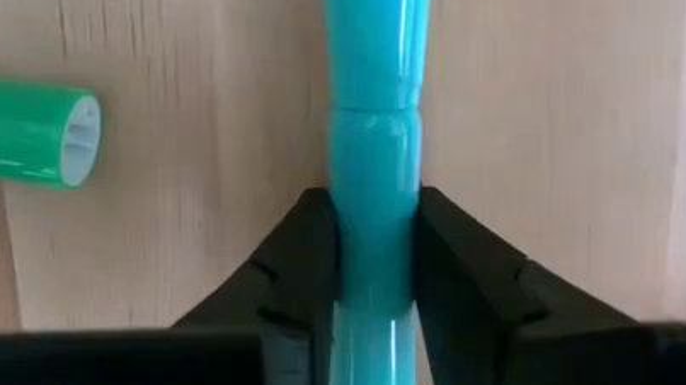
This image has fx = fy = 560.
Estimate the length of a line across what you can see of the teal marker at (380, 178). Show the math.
Actual size ≈ 1.4 cm
Edges: (331, 178), (419, 178)
Size in the image = 419 - 331 = 88 px
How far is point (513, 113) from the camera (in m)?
0.09
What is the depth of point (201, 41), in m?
0.09
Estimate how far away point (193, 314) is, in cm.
6.3
